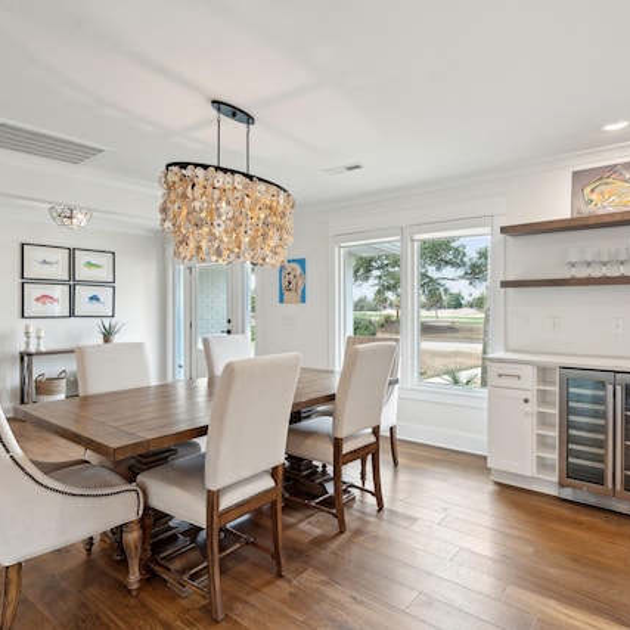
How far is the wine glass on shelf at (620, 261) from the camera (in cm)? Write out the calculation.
Edges: (620, 248), (618, 275)
True size ≈ 19.3 cm
Size in the image = √((620 − 618)² + (275 − 248)²) = 27 px
Focal length ≈ 450 px
Distance from the camera = focal length × true size ÷ size in the image = 450 × 19.3 ÷ 27 = 321.7 cm
